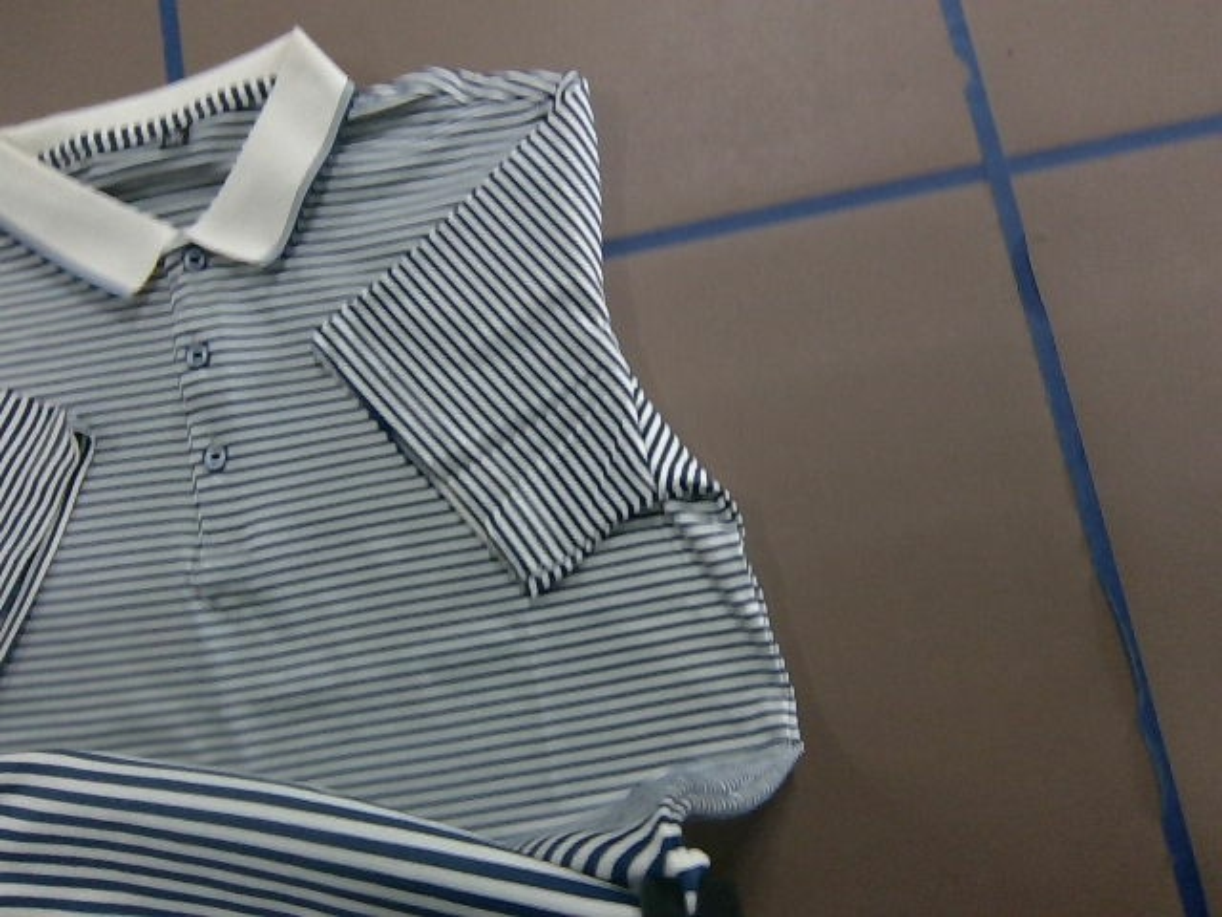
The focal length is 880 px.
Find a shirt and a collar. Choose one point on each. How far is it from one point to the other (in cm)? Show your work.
Shirt: at (384, 621), depth: about 40.3 cm
Collar: at (73, 224), depth: about 44.9 cm
Offset across the image: about 25.8 cm
Depth offset = 44.9 - 40.3 = 4.6 cm
Distance = sqrt(offset across the image^2 + depth offset^2) = sqrt(25.8^2 + 4.6^2) = 26.2 cm
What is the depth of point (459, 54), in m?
0.458
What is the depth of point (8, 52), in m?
0.473
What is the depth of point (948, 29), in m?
0.440
